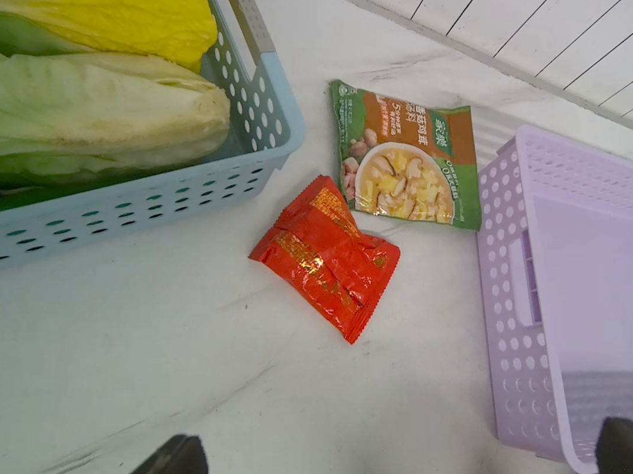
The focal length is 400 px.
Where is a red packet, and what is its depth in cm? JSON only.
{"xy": [333, 262], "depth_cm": 29.3}
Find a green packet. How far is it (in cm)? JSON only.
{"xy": [408, 152], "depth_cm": 37.0}
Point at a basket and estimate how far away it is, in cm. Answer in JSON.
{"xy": [623, 328], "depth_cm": 45.3}
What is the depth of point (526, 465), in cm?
34.2
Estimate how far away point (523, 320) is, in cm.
31.1
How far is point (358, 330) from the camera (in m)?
0.300
